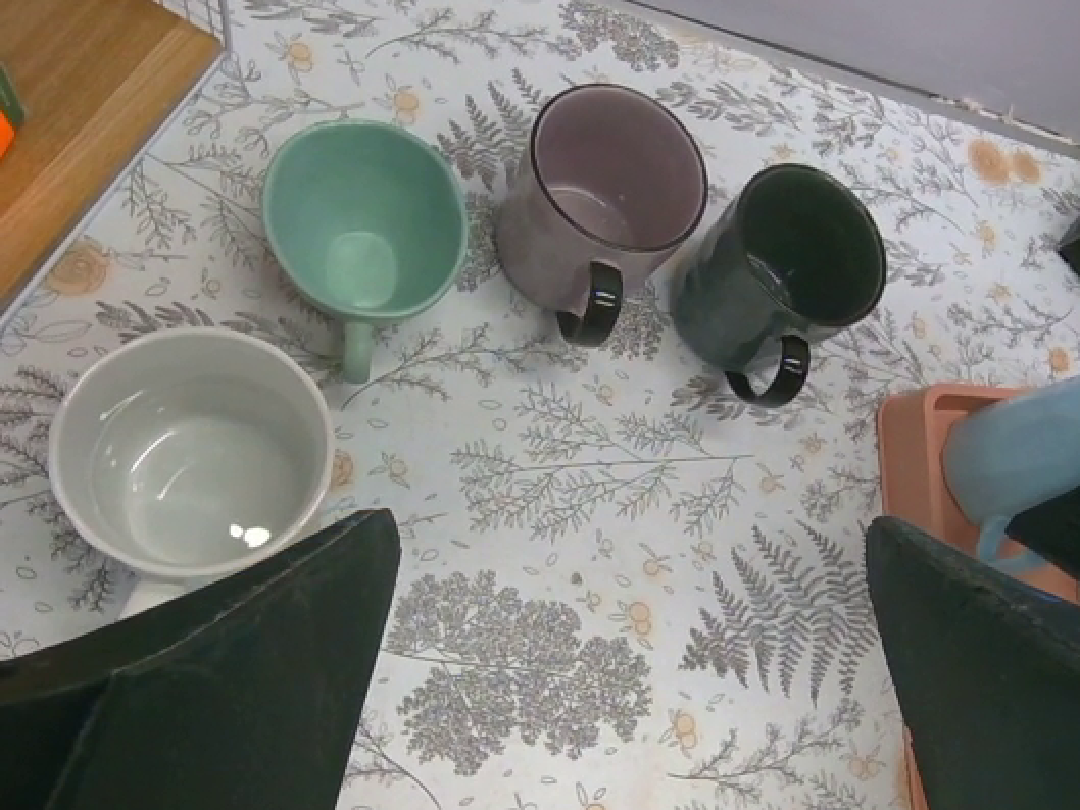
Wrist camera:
Question: If the green cup at (364,213) and the mug at (609,184) swapped places, would the green cup at (364,213) end up farther right in the picture?
Answer: Yes

Question: To push the green cup at (364,213) closer to the mug at (609,184), which way in the camera image should the gripper shove it, left or right?
Answer: Right

